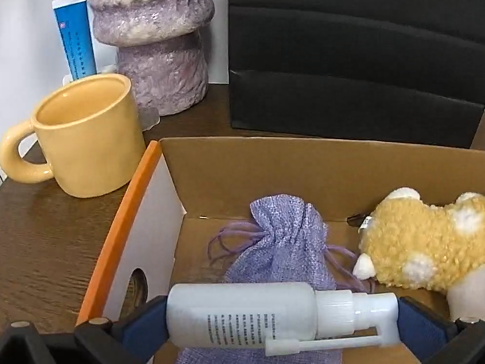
[request] the white spray bottle how wide
Report lengths in centimeters.
[reply] roughly 2.8 centimetres
[request] Which is nearer to us in this shot, the yellow plush toy or the cardboard box?
[reply] The closer one is the yellow plush toy.
[request] Who is nearer to the camera, the purple pouch or the purple vase?
[reply] the purple pouch
[request] What distance separates the white spray bottle from the camera in centimeters?
[reply] Depth: 13.2 centimetres.
[request] depth of the yellow mug
Report lengths in centimeters.
[reply] It's about 24.6 centimetres away.
